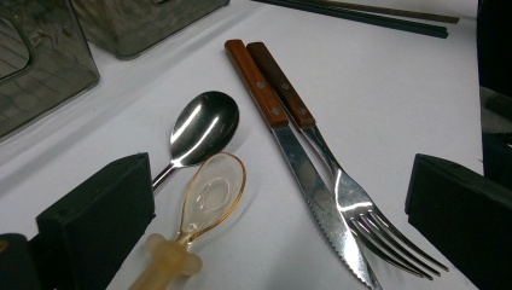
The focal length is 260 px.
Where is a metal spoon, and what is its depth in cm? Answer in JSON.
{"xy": [202, 127], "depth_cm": 15.7}
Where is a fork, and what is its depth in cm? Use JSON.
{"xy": [344, 186], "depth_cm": 15.5}
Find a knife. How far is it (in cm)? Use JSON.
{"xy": [290, 150], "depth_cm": 16.4}
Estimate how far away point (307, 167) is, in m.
0.158
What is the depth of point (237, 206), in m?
0.143
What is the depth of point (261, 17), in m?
0.278
